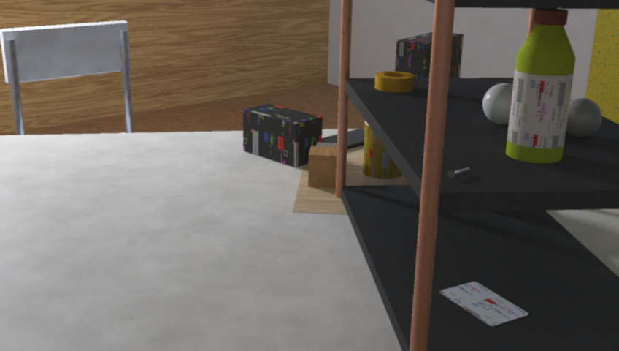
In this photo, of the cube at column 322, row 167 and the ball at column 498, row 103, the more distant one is the cube.
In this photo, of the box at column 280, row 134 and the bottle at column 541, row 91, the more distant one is the box.
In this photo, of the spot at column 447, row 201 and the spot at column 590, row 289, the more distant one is the spot at column 590, row 289.
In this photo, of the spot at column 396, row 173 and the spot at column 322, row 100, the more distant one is the spot at column 322, row 100.
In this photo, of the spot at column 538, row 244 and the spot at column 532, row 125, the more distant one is the spot at column 538, row 244.
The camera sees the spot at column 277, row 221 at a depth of 1051 millimetres.
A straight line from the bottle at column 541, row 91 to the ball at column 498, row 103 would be 136 millimetres long.
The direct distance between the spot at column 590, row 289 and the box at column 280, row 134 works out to 632 millimetres.
